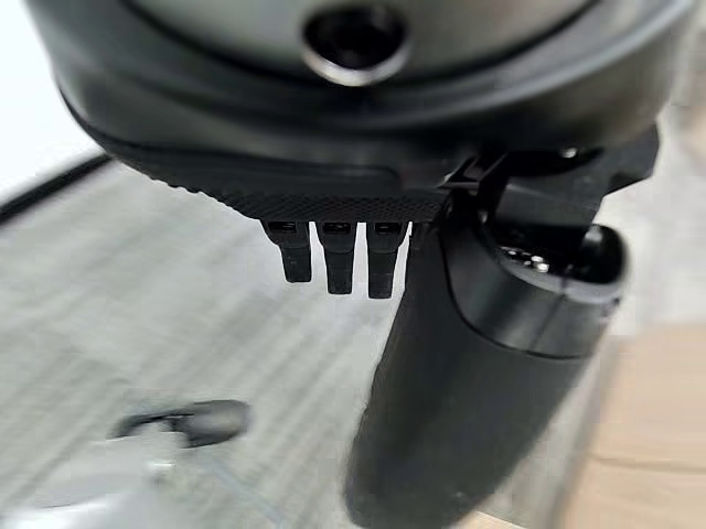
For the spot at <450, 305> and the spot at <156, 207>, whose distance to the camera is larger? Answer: The spot at <156, 207>
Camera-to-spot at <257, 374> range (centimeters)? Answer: 56.8 centimeters
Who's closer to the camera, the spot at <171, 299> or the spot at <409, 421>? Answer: The spot at <409, 421>
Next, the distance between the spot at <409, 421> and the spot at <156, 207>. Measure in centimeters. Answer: 65.1 centimeters
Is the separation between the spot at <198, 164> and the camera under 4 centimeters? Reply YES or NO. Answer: NO
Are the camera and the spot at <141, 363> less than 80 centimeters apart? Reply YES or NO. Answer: YES
